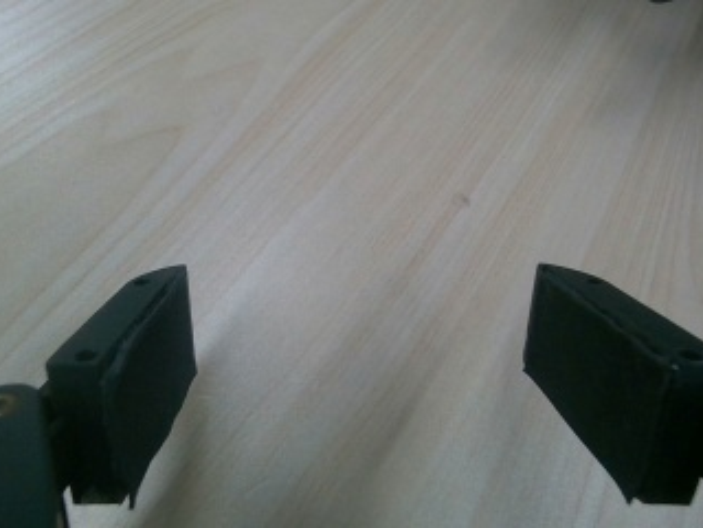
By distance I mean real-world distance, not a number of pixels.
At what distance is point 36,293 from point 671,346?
0.13 meters

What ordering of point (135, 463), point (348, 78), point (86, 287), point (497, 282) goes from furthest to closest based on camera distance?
point (348, 78)
point (497, 282)
point (86, 287)
point (135, 463)

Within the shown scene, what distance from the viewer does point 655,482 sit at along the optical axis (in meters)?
0.07

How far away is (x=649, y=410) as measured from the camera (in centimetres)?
6.4

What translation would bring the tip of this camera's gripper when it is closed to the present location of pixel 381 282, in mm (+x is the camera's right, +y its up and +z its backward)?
(8, 1, -25)

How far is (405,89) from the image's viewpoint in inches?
7.01

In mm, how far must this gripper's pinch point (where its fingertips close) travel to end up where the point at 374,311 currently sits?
23

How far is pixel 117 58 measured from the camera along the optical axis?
156 millimetres

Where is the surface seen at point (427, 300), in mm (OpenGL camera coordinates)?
(21, -10, -139)

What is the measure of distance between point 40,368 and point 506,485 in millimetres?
117

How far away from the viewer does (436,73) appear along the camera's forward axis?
0.19 meters

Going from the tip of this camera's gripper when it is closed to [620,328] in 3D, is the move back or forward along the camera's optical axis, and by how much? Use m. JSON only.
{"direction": "back", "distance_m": 0.044}

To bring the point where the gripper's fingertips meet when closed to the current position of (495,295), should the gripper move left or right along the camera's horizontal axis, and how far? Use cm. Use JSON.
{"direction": "right", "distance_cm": 4.2}

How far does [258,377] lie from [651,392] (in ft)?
0.27

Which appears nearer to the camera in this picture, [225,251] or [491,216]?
[225,251]

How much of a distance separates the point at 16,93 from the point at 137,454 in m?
0.13

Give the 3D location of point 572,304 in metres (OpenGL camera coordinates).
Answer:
(0.034, -0.006, -0.078)

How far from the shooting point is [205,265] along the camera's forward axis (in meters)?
0.13

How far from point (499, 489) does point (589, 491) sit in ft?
0.08

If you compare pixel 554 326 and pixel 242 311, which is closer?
pixel 554 326

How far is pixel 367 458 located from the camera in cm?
11.6

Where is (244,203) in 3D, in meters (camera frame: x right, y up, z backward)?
(-0.032, 0.018, -0.140)

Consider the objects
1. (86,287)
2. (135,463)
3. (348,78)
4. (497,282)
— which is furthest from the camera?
(348,78)

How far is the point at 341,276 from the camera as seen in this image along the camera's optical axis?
13.7cm

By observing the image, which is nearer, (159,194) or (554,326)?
(554,326)

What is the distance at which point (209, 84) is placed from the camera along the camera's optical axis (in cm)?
15.9

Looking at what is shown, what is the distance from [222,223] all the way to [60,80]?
0.249 feet
